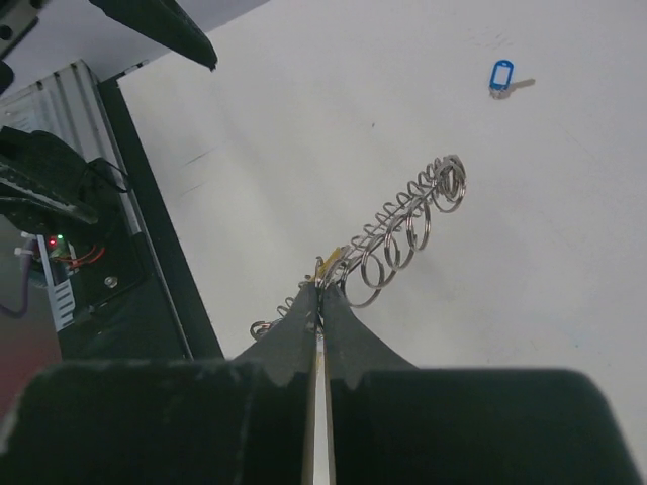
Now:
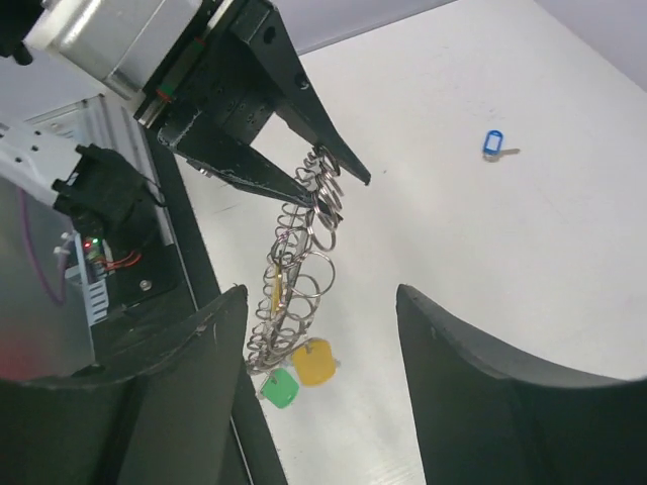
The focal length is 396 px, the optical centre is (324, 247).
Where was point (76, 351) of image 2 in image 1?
[44, 360]
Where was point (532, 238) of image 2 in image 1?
[555, 187]
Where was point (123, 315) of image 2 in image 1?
[90, 318]
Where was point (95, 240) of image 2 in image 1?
[59, 237]
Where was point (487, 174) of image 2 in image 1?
[497, 112]
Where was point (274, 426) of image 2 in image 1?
hidden
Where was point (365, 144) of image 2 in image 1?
[348, 95]
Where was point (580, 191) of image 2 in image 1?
[614, 122]
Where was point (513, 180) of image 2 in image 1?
[528, 118]
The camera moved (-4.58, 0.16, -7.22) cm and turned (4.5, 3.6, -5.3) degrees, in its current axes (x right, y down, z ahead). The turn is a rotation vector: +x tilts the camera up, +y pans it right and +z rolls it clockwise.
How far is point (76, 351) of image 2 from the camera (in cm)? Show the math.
Same point in image 1: (44, 360)
Lens distortion: small
Corrected for the turn = (44, 360) rotated by (-4.5, -3.6, 5.3) degrees = (-14, 371)
Shift in x = -14 - 76 = -90 px
Pixels from centre = -14 - 324 = -338 px
Depth = (focal length × move right - pixels from centre × move ahead) / shift = (396 × (-4.58) - (-338) × (-7.22)) / (-90) = (-1813.68 - 2440.36) / (-90) = -4254.04 / (-90) = 47.3 cm
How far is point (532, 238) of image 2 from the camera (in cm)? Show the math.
Same point in image 1: (555, 187)
Lens distortion: small
Corrected for the turn = (555, 187) rotated by (-4.5, -3.6, 5.3) degrees = (524, 239)
Shift in x = 524 - 532 = -8 px, too small to triangulate
Depth by eye ≈ 50.4 cm
